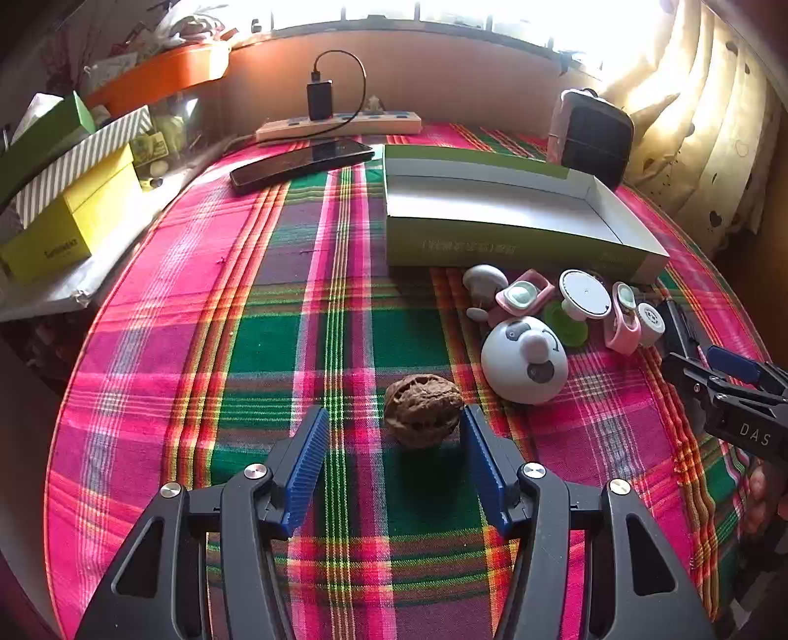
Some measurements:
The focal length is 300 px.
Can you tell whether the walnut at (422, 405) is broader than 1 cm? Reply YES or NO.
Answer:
YES
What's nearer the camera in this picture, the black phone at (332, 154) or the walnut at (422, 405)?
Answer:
the walnut
